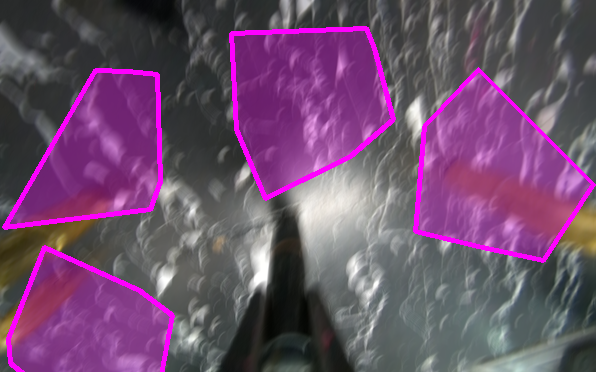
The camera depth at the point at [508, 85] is thirteen centimetres.
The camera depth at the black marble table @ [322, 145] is thirteen centimetres.
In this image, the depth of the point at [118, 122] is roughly eleven centimetres.
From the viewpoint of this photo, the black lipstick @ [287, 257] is eleven centimetres away.
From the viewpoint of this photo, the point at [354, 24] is eleven centimetres away.
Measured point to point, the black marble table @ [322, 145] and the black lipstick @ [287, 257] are seven centimetres apart.
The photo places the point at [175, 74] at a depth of eleven centimetres.
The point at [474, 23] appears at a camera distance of eleven centimetres.
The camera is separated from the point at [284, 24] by eleven centimetres.
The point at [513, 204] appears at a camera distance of eleven centimetres.
